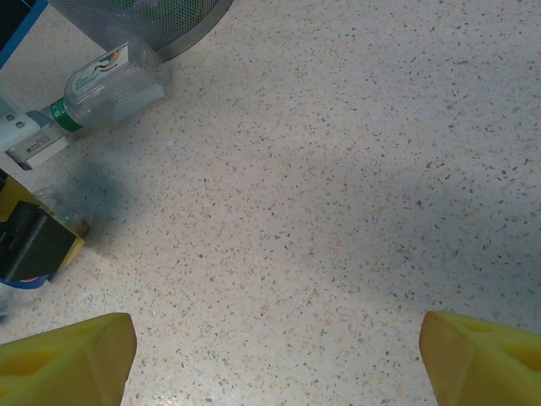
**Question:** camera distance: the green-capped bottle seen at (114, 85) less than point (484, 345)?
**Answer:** No

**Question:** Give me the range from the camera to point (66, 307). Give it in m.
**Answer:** Approximately 0.320 meters

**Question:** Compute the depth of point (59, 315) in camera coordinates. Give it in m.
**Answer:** Approximately 0.319 meters

